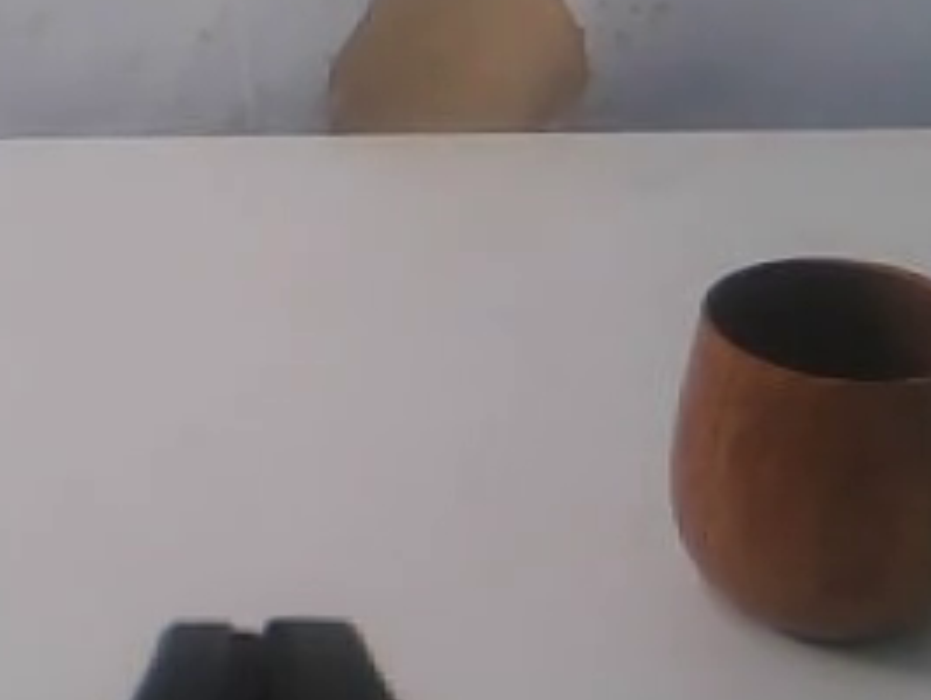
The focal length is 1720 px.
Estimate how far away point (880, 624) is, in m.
0.404
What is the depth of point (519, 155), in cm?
67.5
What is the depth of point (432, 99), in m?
0.712
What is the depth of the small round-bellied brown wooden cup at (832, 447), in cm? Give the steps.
Real size ≈ 9.1 cm
Edge pixels: (832, 260), (832, 638)
Apparent size = 638 - 260 = 378 px
Depth = focal length × real size / apparent size = 1720 × 9.1 / 378 = 41.4 cm
